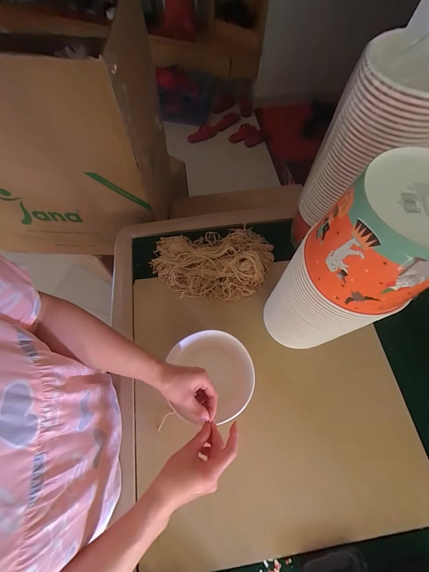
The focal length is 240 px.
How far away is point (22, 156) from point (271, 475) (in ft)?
3.104

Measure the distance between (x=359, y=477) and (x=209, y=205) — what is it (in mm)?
1031

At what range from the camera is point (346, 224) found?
0.263 metres

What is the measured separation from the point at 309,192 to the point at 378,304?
34.0 centimetres

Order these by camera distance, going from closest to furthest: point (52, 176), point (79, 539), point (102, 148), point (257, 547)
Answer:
point (79, 539) < point (257, 547) < point (102, 148) < point (52, 176)

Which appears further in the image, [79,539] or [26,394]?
[79,539]

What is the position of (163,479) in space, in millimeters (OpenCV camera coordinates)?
(-69, 262, 329)

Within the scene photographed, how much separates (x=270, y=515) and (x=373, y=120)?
0.712 meters

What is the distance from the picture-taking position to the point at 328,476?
501 mm

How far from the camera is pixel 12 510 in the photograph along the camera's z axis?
0.210 m

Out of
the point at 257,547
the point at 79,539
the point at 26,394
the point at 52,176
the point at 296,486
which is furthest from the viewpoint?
the point at 52,176

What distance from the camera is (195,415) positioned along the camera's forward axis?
38.6 centimetres

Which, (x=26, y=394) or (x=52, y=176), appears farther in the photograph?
(x=52, y=176)

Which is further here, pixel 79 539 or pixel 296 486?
pixel 296 486

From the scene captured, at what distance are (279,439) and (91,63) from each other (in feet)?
2.654

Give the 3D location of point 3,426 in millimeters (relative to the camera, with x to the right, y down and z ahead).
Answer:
(-189, 126, 219)

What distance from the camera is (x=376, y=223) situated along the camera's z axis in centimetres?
22.7

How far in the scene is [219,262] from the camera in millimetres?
629

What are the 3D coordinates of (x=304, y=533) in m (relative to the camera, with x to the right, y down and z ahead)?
(0.171, 0.468, 0.462)

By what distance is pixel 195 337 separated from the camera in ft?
1.563

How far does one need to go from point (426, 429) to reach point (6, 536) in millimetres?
915

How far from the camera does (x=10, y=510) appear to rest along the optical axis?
0.209 metres

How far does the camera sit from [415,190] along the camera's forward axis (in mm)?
247
